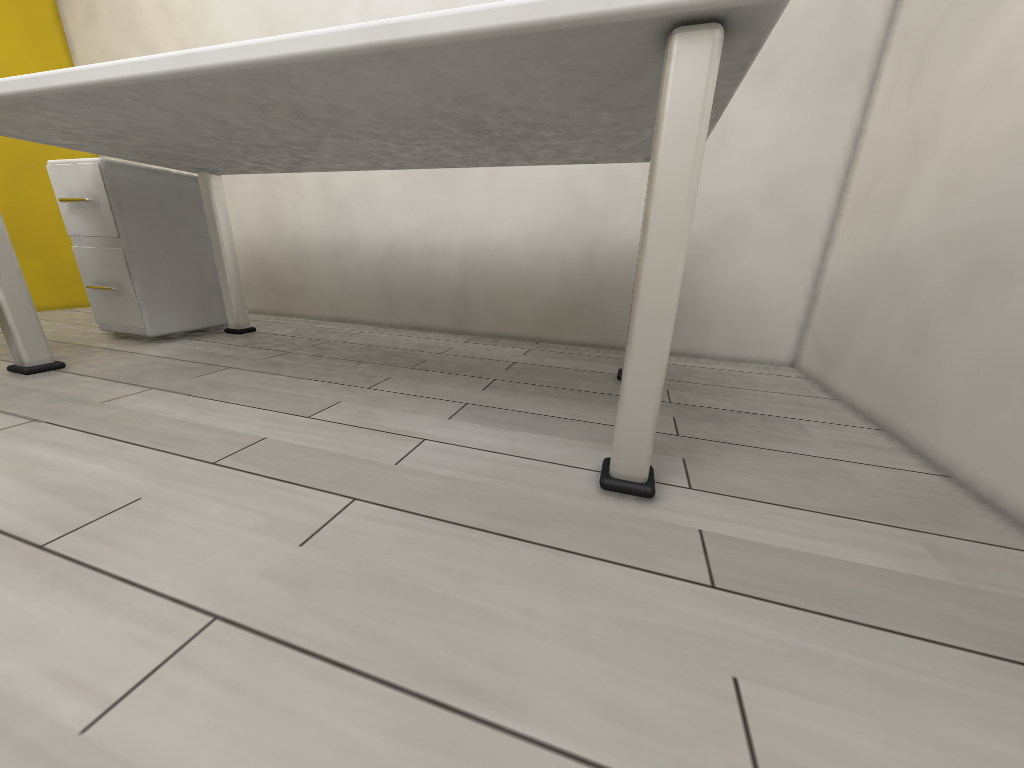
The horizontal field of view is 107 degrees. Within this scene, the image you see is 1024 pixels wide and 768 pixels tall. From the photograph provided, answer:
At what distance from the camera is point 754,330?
5.242 feet

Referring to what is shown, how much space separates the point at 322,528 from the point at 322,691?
253 mm

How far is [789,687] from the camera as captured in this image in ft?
1.281

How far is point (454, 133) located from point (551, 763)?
1.184 metres

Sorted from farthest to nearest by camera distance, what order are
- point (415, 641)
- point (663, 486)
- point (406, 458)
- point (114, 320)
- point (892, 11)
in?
point (114, 320)
point (892, 11)
point (406, 458)
point (663, 486)
point (415, 641)

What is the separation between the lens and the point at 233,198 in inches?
85.75

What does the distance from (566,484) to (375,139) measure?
1051 millimetres

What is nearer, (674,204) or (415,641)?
(415,641)

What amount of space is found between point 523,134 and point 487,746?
45.11 inches

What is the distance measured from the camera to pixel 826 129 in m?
1.345

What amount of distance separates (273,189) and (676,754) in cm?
266.3

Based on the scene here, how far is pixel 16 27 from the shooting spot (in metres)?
2.018

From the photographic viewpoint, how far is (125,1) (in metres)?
2.009

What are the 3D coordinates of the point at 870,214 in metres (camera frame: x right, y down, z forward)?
(1.131, -0.535, 1.200)

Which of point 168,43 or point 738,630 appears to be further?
point 168,43

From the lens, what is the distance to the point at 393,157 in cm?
125.8

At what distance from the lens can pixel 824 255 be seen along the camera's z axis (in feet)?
4.767

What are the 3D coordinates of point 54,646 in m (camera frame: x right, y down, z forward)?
(-0.487, 0.279, 0.405)

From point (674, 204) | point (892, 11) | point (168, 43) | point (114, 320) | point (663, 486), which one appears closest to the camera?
point (674, 204)

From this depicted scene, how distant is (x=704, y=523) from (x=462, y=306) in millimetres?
1577

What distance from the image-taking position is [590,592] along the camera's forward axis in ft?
1.617

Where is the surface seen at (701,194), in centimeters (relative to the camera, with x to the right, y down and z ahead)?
(75.3, -75.3, 151.1)
